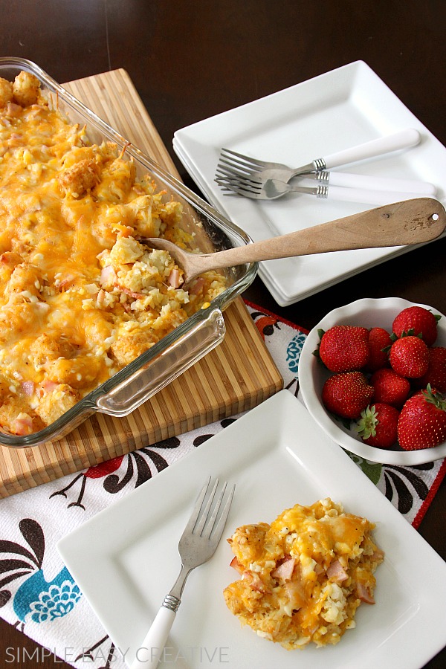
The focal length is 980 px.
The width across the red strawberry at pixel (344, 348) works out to 3.5 centimeters.
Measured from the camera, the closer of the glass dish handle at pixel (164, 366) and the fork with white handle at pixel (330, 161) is the glass dish handle.
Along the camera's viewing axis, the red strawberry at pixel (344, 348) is 71.5 centimeters out.
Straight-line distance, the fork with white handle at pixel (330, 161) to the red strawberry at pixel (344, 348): 20.9 centimeters.
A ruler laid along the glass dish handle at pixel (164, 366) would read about 11.0 centimeters.
